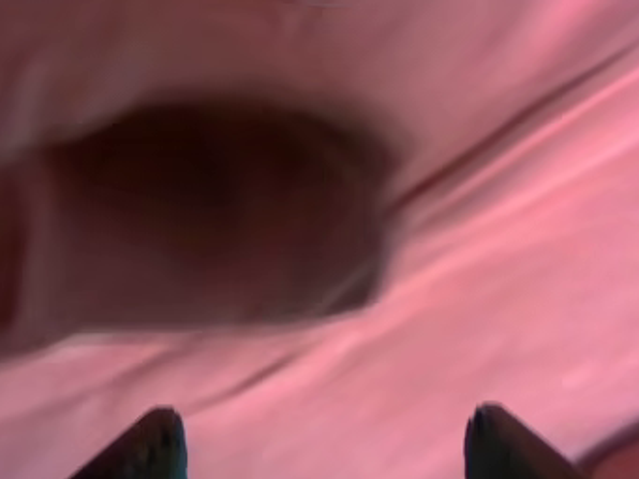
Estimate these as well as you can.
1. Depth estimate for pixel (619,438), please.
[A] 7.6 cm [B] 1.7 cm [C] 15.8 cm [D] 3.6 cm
C
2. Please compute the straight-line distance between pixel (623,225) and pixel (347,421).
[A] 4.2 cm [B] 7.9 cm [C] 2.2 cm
B
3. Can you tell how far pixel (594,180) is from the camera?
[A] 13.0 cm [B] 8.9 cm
A
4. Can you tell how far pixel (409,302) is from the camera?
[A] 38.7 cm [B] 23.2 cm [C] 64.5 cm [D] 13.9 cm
D
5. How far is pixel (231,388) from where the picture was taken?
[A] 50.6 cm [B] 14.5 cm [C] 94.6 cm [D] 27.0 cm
B
